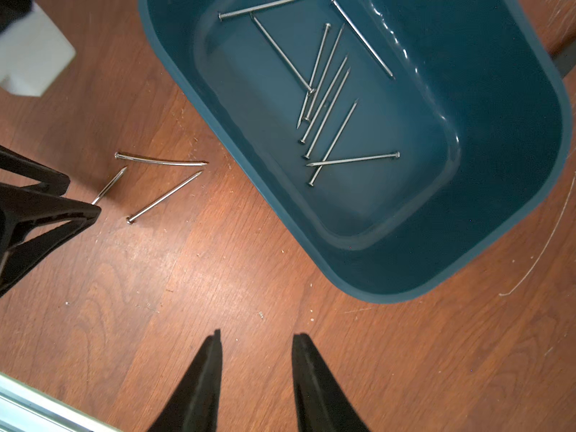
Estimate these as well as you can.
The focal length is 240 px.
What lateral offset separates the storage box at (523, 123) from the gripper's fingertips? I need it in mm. right 158 mm
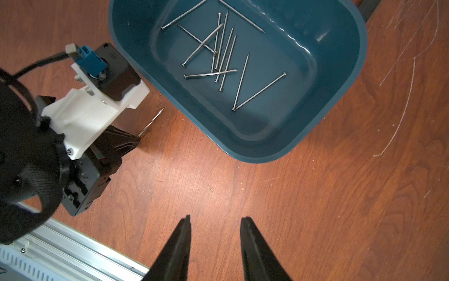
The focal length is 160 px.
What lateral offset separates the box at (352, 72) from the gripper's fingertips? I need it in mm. right 111 mm
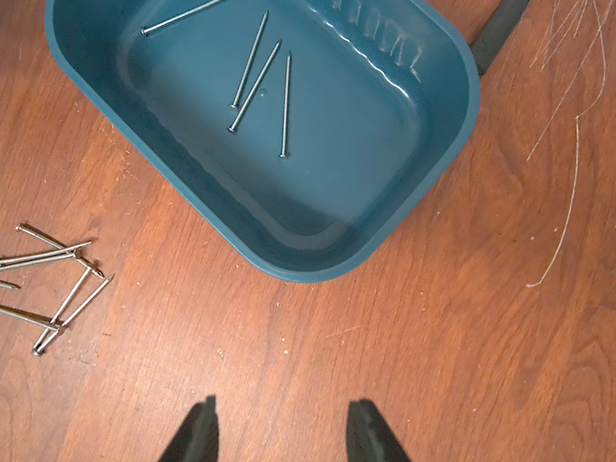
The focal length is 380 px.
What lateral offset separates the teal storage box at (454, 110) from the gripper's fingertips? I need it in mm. right 91 mm
